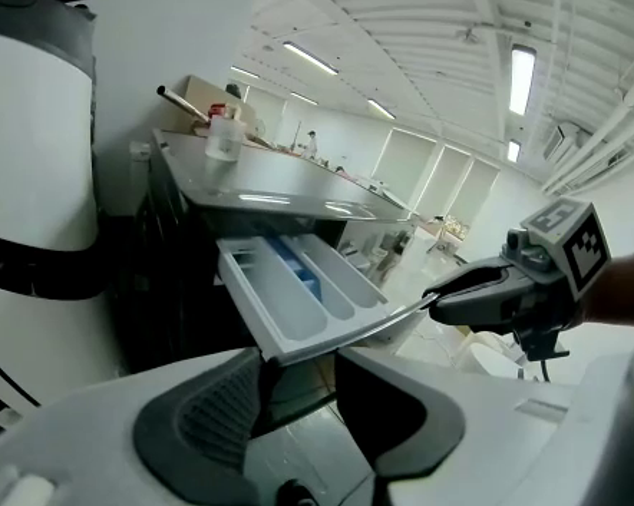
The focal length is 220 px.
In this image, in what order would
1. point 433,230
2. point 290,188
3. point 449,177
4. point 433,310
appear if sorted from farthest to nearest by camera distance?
point 449,177
point 433,230
point 290,188
point 433,310

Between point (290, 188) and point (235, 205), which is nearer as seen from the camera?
point (235, 205)

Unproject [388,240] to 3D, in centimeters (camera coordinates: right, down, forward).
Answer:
(15.0, -2.7, 45.0)

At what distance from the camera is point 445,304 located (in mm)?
193

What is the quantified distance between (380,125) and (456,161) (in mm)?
2191

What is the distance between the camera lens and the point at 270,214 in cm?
21.8

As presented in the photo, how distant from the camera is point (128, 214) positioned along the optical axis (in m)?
1.24

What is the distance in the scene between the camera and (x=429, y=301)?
211 millimetres

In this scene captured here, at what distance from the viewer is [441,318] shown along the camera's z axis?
0.648 ft

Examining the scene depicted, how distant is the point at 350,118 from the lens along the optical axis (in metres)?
5.28

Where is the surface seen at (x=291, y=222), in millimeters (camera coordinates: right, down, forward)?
(-28, -35, 244)

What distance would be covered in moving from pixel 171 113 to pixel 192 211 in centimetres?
151.3

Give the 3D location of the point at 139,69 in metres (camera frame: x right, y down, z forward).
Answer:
(-1.006, -1.069, 0.766)

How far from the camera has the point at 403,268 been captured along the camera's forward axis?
3388 millimetres

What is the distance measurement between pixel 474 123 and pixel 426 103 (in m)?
1.05

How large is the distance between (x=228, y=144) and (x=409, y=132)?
247.97 inches

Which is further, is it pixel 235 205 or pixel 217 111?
pixel 217 111

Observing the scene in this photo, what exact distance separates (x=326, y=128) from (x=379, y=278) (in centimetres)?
604.6

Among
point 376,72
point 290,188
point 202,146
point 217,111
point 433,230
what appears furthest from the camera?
point 433,230

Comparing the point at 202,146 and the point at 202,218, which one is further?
the point at 202,146

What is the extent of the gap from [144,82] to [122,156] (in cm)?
49.7

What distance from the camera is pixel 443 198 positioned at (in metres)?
5.18

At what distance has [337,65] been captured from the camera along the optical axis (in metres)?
3.42
